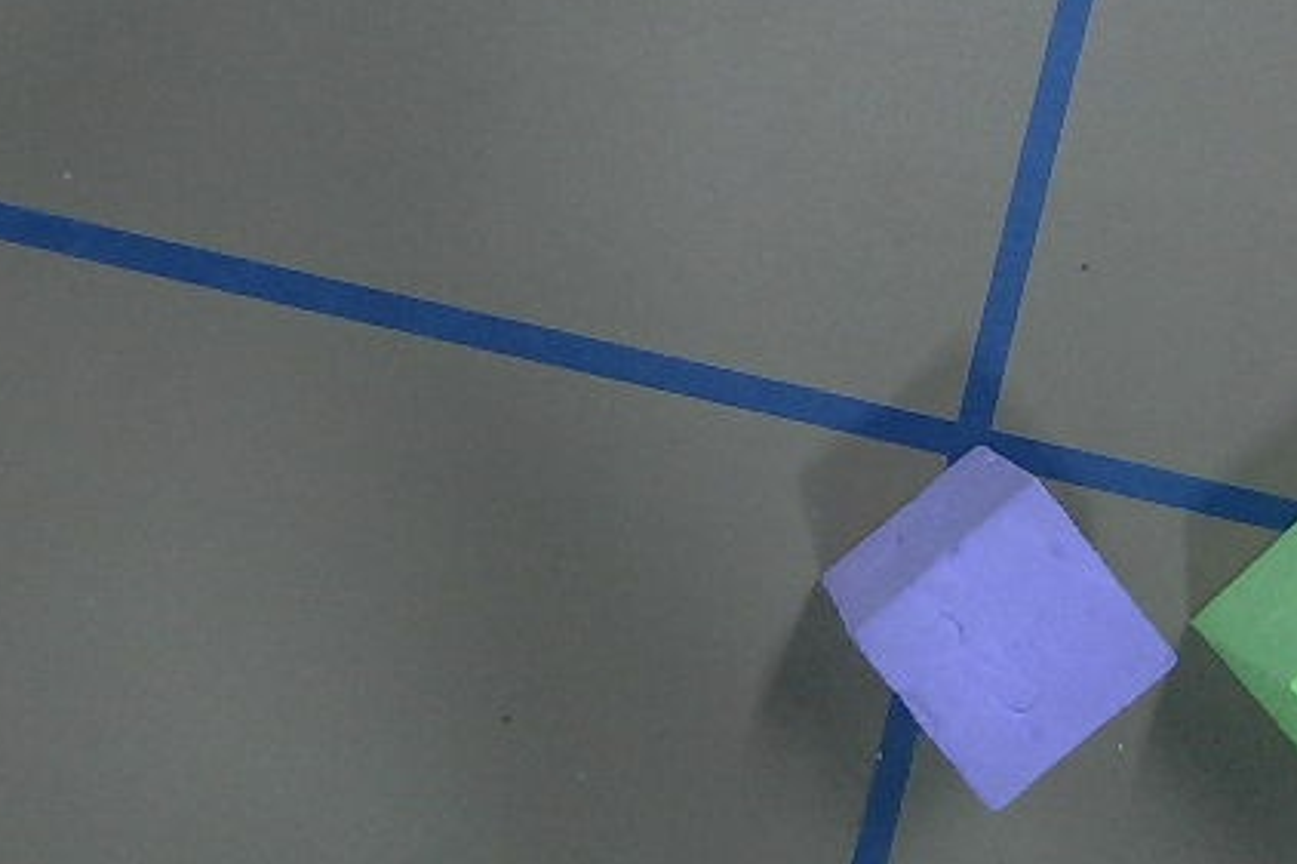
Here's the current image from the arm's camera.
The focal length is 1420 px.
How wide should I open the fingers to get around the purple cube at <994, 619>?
5.9 cm
